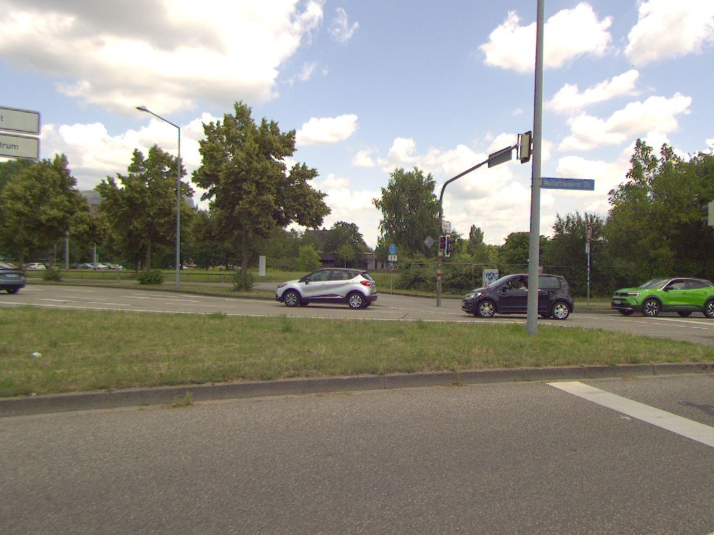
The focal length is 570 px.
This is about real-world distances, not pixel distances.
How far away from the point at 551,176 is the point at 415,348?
4871 mm

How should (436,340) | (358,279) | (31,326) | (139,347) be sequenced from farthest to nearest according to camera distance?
(358,279), (31,326), (436,340), (139,347)

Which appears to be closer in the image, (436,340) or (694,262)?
(436,340)

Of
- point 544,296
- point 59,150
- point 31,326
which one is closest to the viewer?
point 31,326

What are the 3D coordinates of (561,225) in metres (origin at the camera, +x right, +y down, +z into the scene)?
(11.84, -2.34, 32.95)

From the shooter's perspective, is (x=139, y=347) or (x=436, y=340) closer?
(x=139, y=347)

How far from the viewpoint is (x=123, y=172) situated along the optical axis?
122ft

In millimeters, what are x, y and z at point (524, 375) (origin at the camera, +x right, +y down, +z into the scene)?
(2205, 1367, 7436)

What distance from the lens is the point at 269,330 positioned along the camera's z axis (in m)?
9.51

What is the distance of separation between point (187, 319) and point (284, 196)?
21974 mm

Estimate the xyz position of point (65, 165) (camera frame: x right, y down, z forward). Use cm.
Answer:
(-2203, -738, 4362)

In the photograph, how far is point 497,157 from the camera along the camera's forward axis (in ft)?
66.8

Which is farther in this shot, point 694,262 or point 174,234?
point 174,234

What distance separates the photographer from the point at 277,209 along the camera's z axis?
35.1 meters

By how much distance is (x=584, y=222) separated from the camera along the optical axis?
26.0 meters

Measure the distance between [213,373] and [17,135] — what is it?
37.0 ft

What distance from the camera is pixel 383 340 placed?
862 centimetres

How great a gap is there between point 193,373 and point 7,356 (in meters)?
2.36

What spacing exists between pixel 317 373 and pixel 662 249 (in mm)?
27977

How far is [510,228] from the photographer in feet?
115

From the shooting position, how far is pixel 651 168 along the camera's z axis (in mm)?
33599

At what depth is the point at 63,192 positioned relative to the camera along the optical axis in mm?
44046

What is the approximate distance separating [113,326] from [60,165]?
130 ft
